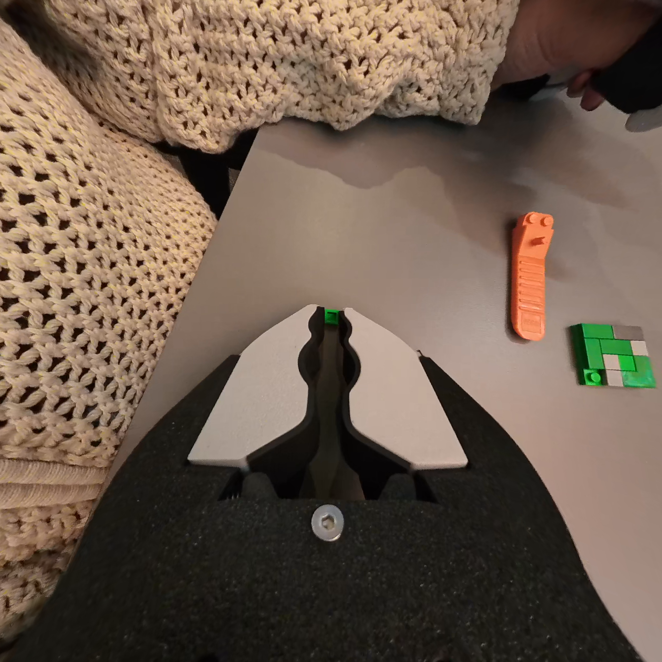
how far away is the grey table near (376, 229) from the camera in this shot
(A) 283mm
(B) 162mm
B
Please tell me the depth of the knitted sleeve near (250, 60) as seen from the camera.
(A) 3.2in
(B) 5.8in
B
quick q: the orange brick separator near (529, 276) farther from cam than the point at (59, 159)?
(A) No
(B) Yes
B
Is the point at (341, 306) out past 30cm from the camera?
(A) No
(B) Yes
A
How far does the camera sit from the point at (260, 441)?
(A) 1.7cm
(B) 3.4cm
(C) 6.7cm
C
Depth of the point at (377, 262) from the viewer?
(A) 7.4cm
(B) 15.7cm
B
